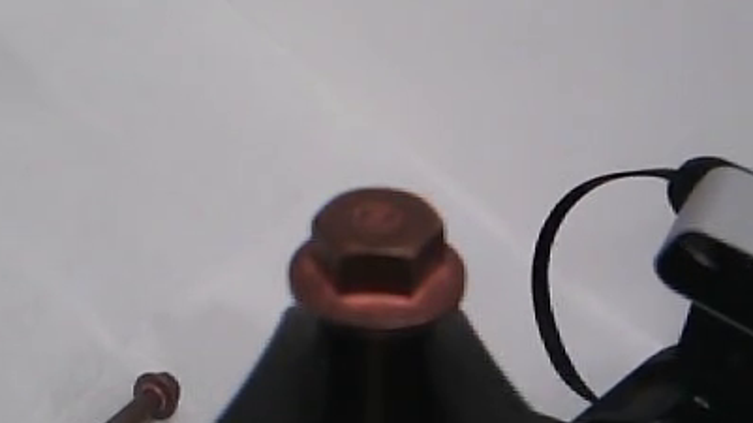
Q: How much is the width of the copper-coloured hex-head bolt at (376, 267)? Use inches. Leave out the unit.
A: 0.7
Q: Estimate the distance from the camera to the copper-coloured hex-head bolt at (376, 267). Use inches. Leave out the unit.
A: 3.7
